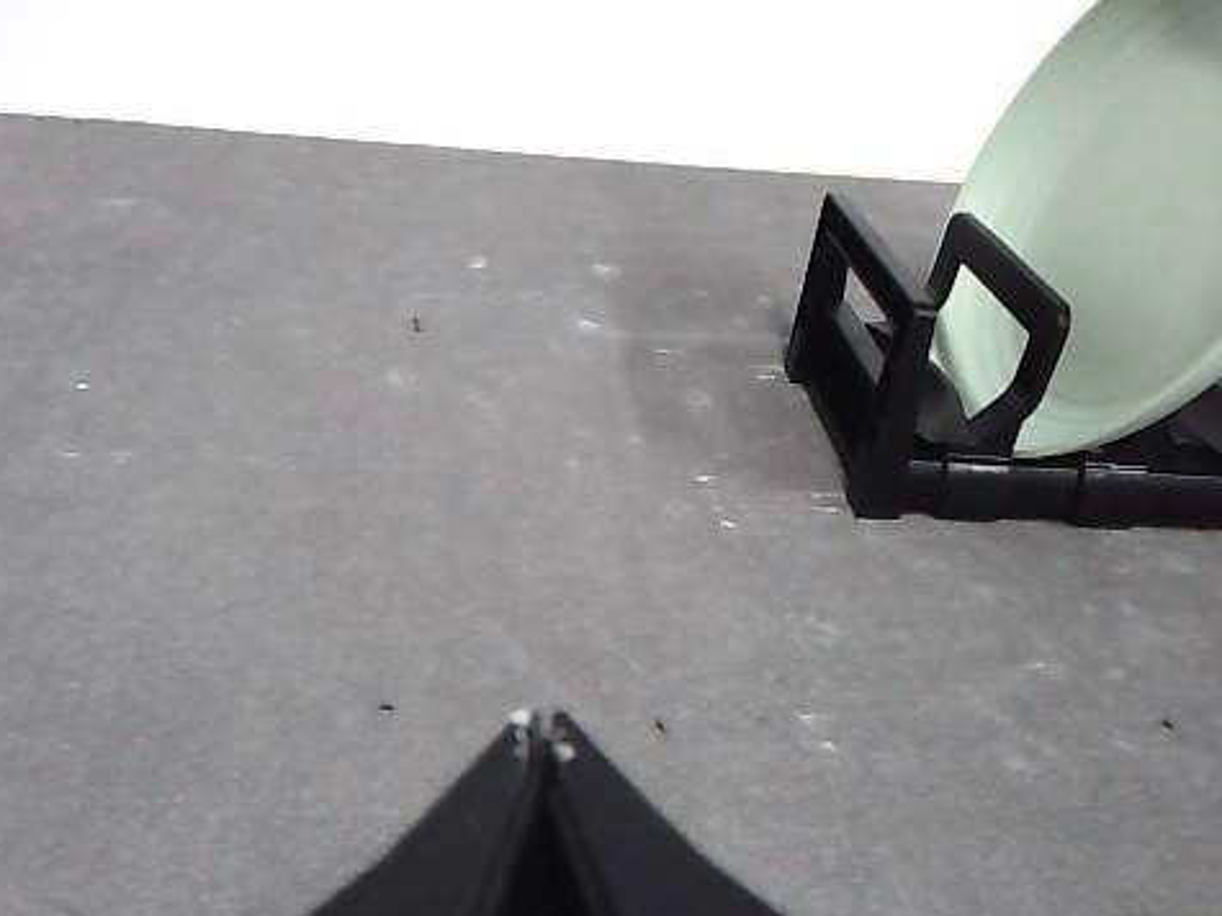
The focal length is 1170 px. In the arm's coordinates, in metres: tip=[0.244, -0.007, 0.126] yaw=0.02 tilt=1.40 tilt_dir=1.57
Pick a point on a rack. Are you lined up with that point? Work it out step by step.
Rack: pixel (909, 387)
Where the gripper would land, going straight down: below the image
Gap right in the image ≈ 0.134 m
Gap up in the image ≈ 0.279 m
Image right, in the arm's axes = (cos(yaw), sin(yaw)) = (cos(0.02), sin(0.02)) = (1.000, 0.020)
Image up, in the arm's axes = (-sin(yaw), cos(yaw)) = (-0.020, 1.000)
Move = gap right × image right + gap up × image up = 0.134 × (1.000, 0.020) + 0.279 × (-0.020, 1.000) = (0.128, 0.282) m
Goal = tip + move = (0.244, -0.007) + (0.128, 0.282) = (0.372, 0.275) m
Length of the move = √(0.128² + 0.282²) = 0.310 m
Lined up (within 0.02 m)? 0.310 ≥ 0.02, so no
